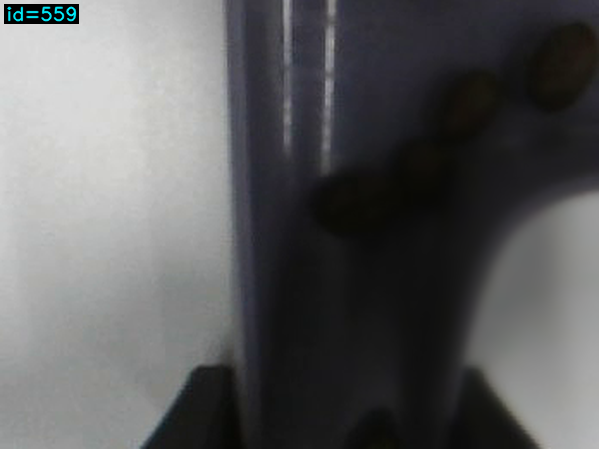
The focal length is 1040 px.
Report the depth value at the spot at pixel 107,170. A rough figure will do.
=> Around 137 millimeters.
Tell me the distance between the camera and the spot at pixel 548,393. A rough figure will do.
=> Around 153 millimeters.
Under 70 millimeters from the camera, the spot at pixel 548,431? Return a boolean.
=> False
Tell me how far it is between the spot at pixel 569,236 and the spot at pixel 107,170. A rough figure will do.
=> Around 64 millimeters.
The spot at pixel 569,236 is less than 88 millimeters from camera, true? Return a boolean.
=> False
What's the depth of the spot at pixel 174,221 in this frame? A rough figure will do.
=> Around 140 millimeters.
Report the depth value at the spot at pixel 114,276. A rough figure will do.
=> Around 142 millimeters.
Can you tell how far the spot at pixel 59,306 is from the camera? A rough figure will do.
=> Around 143 millimeters.
